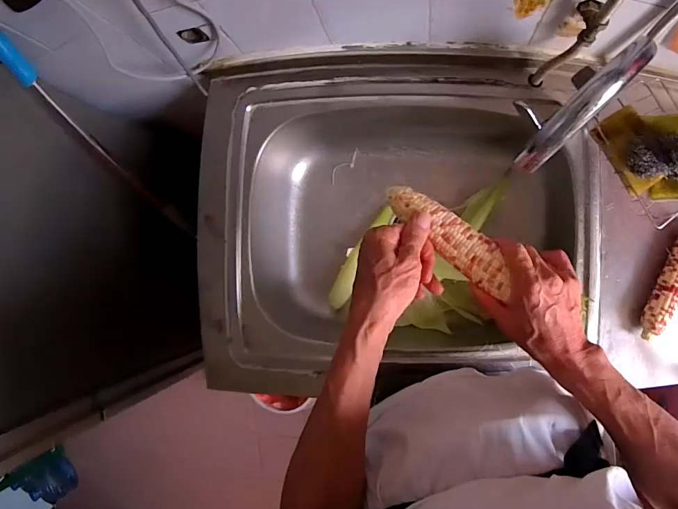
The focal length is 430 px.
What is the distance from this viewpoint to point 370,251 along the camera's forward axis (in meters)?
0.43

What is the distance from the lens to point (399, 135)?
776mm

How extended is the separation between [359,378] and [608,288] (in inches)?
17.22

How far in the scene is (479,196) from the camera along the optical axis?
0.73 m

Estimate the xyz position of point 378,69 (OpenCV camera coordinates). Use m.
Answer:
(0.050, -0.293, 0.636)

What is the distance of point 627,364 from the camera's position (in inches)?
22.14

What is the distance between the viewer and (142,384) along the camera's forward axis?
2.698 feet

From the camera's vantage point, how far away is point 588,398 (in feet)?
1.16

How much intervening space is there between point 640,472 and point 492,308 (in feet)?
0.81

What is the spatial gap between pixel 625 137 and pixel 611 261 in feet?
0.74

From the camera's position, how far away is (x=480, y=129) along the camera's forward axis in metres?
0.73

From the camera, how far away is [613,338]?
0.57 m

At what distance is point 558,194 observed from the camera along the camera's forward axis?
690 mm

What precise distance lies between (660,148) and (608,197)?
193 millimetres

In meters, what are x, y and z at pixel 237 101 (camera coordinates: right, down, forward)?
(-0.187, -0.258, 0.694)

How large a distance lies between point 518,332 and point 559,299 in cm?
5.5

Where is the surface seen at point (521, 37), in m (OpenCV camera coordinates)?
(0.249, -0.326, 0.531)
